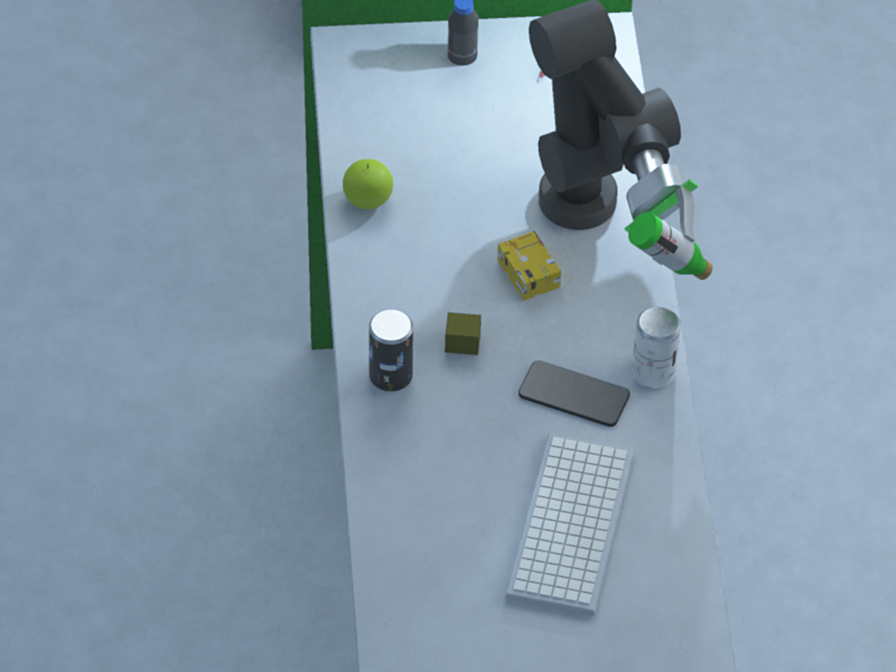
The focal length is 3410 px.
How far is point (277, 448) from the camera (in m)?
6.228
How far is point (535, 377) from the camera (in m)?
5.147
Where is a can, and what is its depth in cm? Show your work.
Pixel: (656, 347)
Opposite edges: (634, 345), (678, 349)
Size in the image = √((678 − 634)² + (349 − 345)²) = 44 px
Real size ≈ 6.5 cm
Distance from the camera = focal length × real size / size in the image = 3410 × 6.5 / 44 = 503.8 cm
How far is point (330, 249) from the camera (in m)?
5.312
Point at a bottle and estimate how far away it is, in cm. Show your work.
Pixel: (668, 246)
Opposite edges: (661, 262), (681, 233)
Size in the image = √((681 − 661)² + (262 − 233)²) = 35 px
Real size ≈ 5.2 cm
Distance from the camera = focal length × real size / size in the image = 3410 × 5.2 / 35 = 506.6 cm
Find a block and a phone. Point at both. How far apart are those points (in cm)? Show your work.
Block: at (463, 333), depth ≈ 515.2 cm
Phone: at (574, 393), depth ≈ 512.8 cm
Gap across the image ≈ 18.9 cm
Depth gap = 515.2 − 512.8 = 2.4 cm
Straight-line distance = √(gap across the image² + depth gap²) = √(18.9² + 2.4²) = 19.1 cm
